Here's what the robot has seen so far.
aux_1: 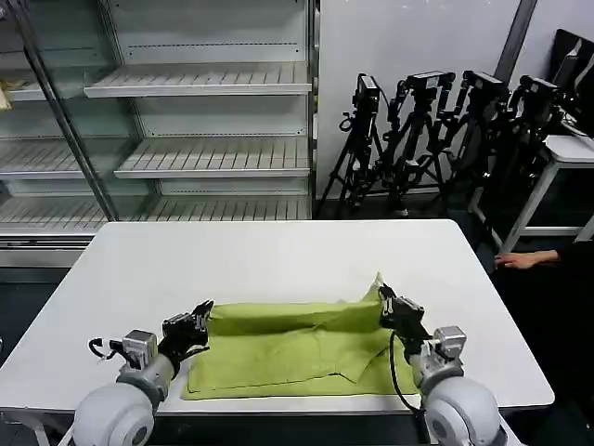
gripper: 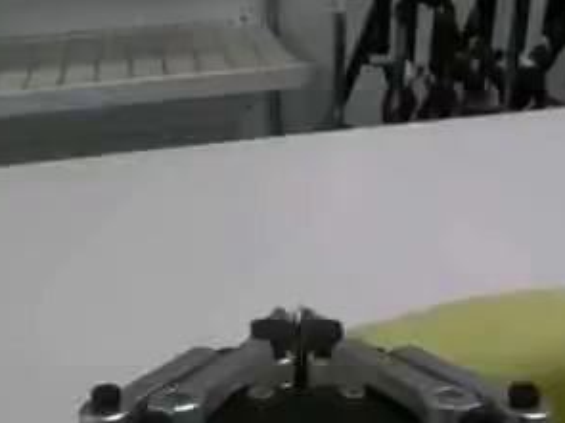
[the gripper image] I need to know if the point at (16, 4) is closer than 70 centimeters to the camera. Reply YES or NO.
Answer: NO
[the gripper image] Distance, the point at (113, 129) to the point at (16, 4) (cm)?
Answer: approx. 32.1 centimeters
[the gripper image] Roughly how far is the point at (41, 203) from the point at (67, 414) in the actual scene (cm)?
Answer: approx. 23.4 centimeters
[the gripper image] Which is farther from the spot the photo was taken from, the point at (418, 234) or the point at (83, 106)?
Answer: the point at (83, 106)
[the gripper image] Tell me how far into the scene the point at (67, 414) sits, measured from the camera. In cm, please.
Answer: approx. 30.5 centimeters
